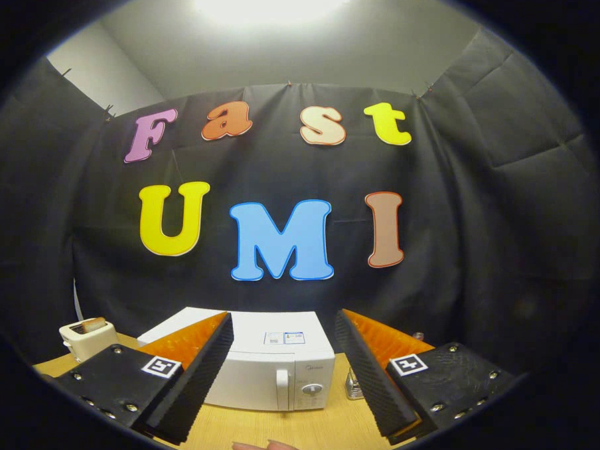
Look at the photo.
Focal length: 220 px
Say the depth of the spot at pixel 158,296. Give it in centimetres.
62.5 centimetres
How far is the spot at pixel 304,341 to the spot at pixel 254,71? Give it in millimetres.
2353 millimetres
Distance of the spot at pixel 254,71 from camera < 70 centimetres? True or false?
False
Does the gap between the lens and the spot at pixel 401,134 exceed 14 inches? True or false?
True
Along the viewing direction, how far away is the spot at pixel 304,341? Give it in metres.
0.387 metres
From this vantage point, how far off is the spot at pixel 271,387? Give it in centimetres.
30.0 centimetres
